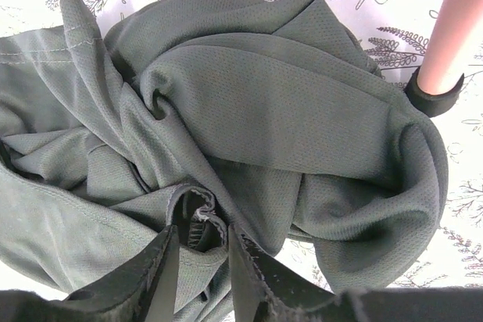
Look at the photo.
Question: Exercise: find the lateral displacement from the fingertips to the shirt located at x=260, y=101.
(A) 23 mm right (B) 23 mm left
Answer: (A) 23 mm right

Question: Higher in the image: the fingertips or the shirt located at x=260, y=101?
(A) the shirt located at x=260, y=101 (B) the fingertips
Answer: (A) the shirt located at x=260, y=101

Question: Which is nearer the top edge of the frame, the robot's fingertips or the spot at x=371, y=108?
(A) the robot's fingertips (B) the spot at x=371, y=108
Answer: (B) the spot at x=371, y=108

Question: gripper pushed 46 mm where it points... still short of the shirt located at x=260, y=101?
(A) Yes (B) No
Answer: (B) No

